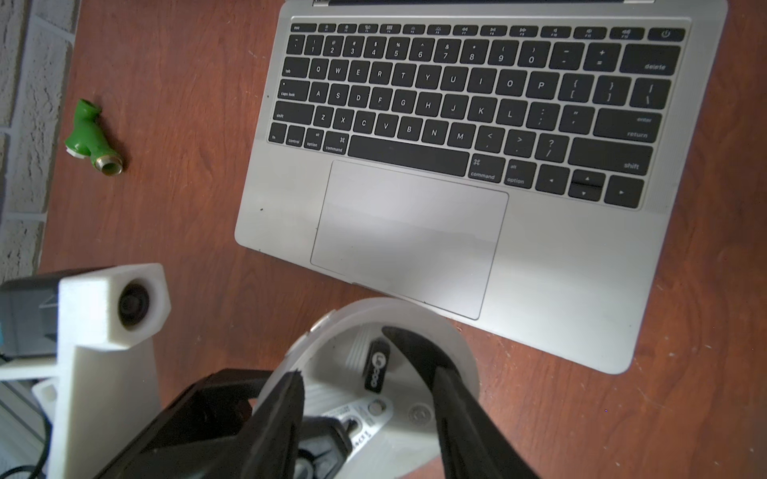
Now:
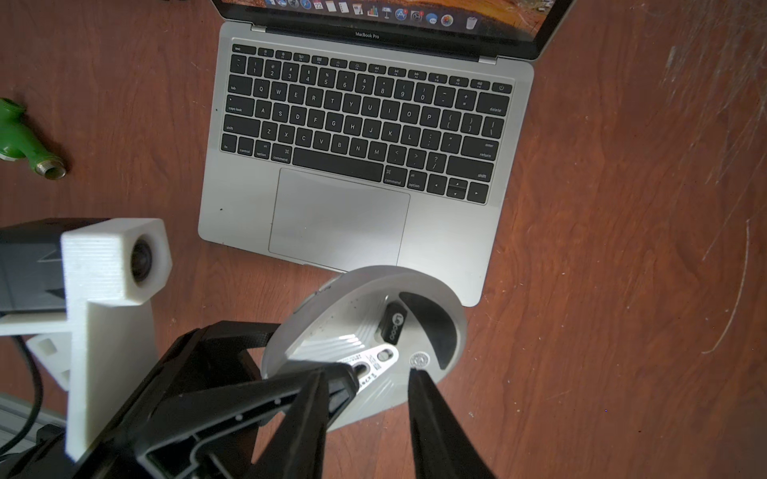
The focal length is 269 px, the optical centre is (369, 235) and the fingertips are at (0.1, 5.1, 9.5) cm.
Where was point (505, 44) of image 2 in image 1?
out of view
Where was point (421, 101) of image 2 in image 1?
[529, 65]
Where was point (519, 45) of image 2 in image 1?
out of view
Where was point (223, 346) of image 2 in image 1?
[222, 396]
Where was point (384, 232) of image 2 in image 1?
[466, 246]
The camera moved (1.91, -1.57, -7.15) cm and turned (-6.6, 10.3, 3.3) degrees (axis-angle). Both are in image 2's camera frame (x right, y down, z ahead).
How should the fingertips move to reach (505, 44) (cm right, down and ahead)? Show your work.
Same point in image 1: out of view, so can't triangulate
Estimated depth: about 22.6 cm
Right of the camera: about 11.5 cm
Down from the camera: about -14.9 cm
From the fingertips = (right, down, depth) - fingertips = (11.5, -14.9, 22.6) - (0.1, 5.1, 9.5) = (11.4, -20.0, 13.1) cm
If I closed now, would that point be between the fingertips? no
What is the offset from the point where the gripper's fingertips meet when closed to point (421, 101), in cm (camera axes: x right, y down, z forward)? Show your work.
Same point in image 1: (529, 65)
Lens distortion: small
Corrected for the turn = (529, 65) rotated by (6.6, -10.3, -3.3) degrees = (469, 27)
Parallax in y = 27 - 101 = -74 px
Pixels from centre = 27 - 235 = -208 px
Depth = (focal length * move down - pixels from centre * move ahead) / parallax = (269 * (-1.57) - (-208) * (-7.15)) / (-74) = (-422.33 - 1487.2) / (-74) = -1909.53 / (-74) = 25.8 cm
Right of the camera: about 5.0 cm
Down from the camera: about -12.0 cm
From the fingertips = (right, down, depth) - fingertips = (5.0, -12.0, 25.8) - (0.1, 5.1, 9.5) = (4.9, -17.1, 16.3) cm
If I closed now, would that point be between the fingertips? no
